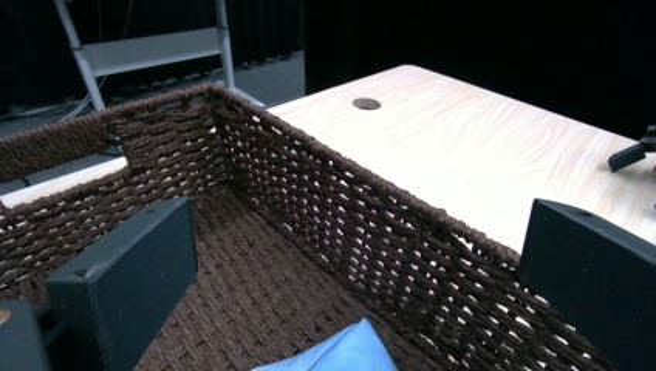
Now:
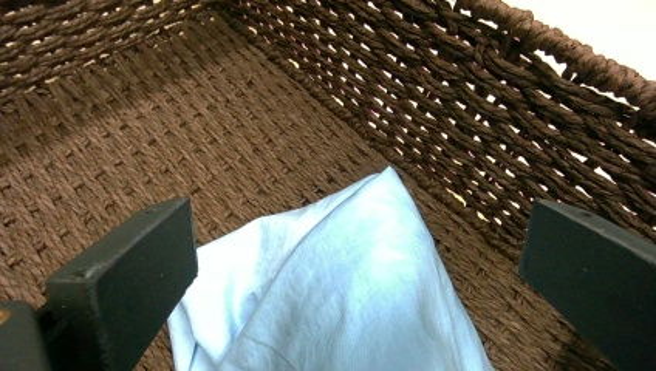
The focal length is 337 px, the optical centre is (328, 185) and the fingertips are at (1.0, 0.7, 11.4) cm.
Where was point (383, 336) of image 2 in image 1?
out of view
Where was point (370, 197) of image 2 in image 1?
[349, 345]
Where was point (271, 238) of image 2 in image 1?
out of view
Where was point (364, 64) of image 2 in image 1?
[341, 232]
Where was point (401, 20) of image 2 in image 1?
[363, 208]
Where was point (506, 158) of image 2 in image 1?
[454, 308]
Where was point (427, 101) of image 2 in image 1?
[390, 262]
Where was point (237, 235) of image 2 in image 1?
out of view
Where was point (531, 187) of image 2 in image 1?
[479, 333]
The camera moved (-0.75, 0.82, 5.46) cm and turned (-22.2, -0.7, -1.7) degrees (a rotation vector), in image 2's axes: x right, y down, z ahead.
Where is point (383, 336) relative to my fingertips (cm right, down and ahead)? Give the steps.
Match in image 1: out of view, so can't triangulate
Depth: about 11.8 cm
Right of the camera = (x - centre x) * depth / focal length = (383 - 328) * 11.8 / 337 = 1.9 cm
Down from the camera = (y - centre y) * depth / focal length = (336 - 185) * 11.8 / 337 = 5.3 cm
From the fingertips = (right, down, depth) - fingertips = (1.9, 5.3, 11.8) - (1.0, 0.7, 11.4) = (0.9, 4.6, 0.4) cm
Between the fingers? no
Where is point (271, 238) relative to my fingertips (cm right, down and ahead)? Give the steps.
Match in image 1: out of view, so can't triangulate
Depth: about 17.5 cm
Right of the camera = (x - centre x) * depth / focal length = (271 - 328) * 17.5 / 337 = -3.0 cm
Down from the camera = (y - centre y) * depth / focal length = (238 - 185) * 17.5 / 337 = 2.8 cm
From the fingertips = (right, down, depth) - fingertips = (-3.0, 2.8, 17.5) - (1.0, 0.7, 11.4) = (-4.0, 2.1, 6.1) cm
Between the fingers? no
